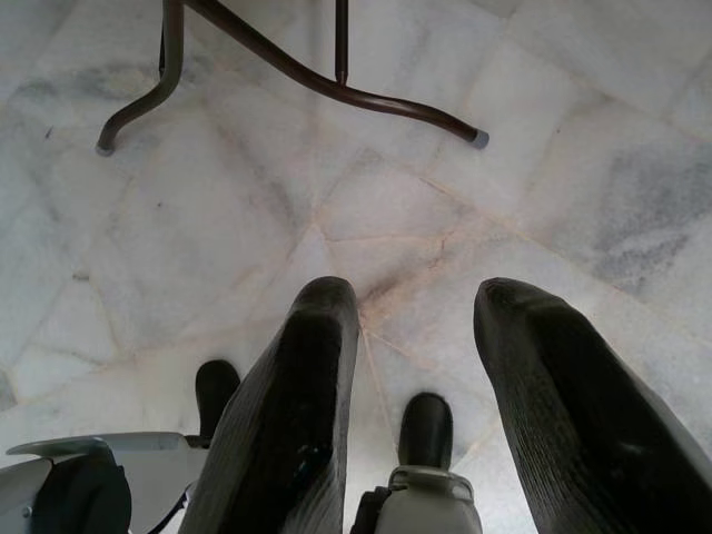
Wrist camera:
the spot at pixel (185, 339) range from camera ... 71.1 cm
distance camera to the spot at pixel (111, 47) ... 84.9 cm
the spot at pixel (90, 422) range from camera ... 71.5 cm
